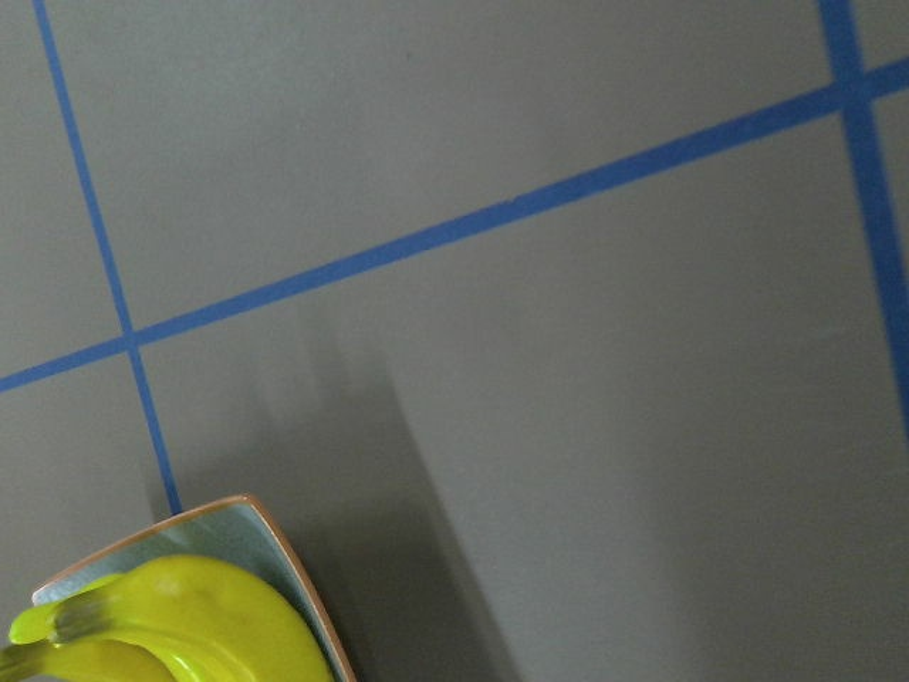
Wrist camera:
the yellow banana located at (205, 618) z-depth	30.5 centimetres
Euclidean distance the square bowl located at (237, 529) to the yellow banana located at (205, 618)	4.3 centimetres
